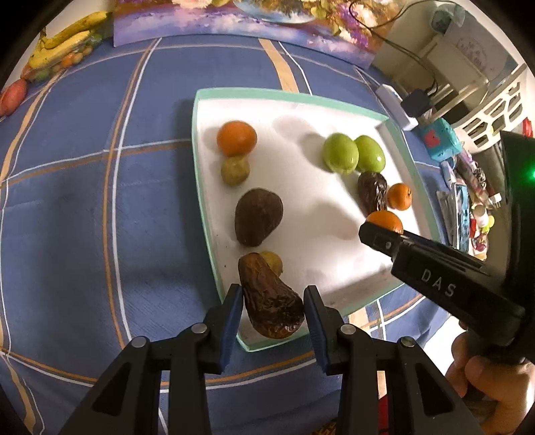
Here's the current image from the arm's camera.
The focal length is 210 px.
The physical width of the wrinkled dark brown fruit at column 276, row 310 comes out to 0.026 m.
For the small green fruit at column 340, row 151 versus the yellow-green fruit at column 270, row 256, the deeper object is the small green fruit.
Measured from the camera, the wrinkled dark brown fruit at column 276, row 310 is 0.099 m away.
